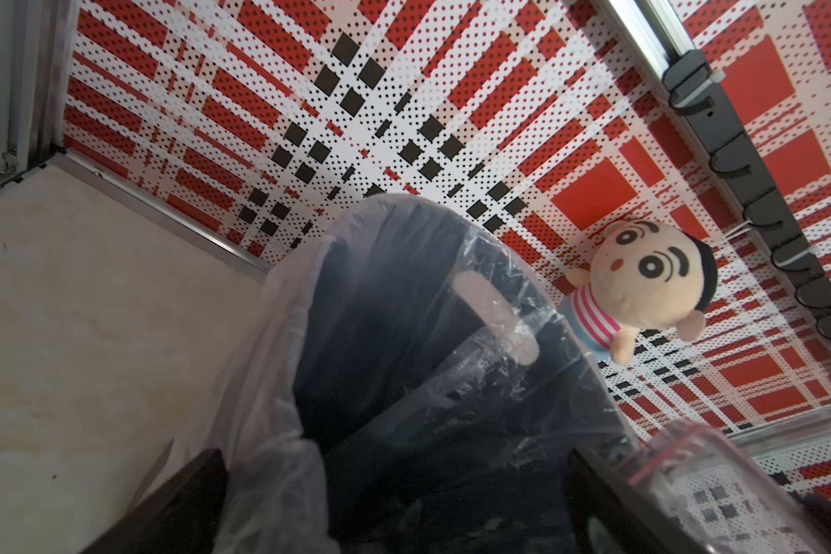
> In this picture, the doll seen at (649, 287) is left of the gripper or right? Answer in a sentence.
Relative to the end effector, the doll seen at (649, 287) falls on the right.
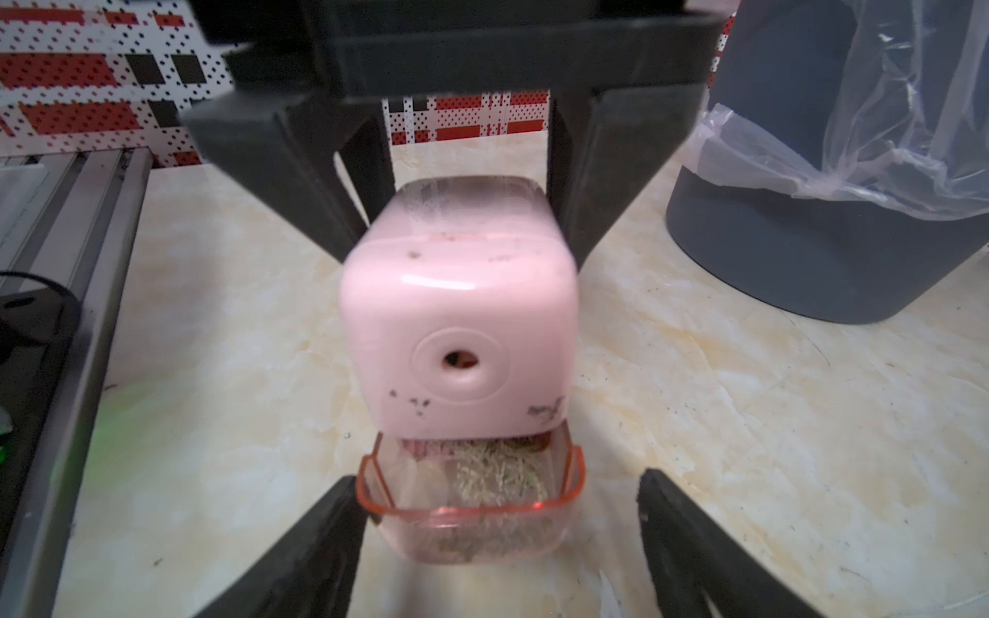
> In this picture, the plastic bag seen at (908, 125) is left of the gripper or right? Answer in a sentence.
Relative to the end effector, the plastic bag seen at (908, 125) falls on the right.
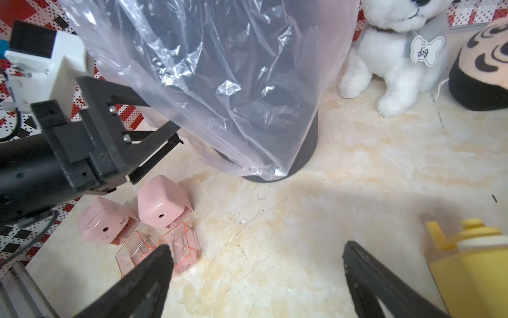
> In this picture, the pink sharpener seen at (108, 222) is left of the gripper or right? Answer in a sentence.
Relative to the end effector, the pink sharpener seen at (108, 222) falls on the left.
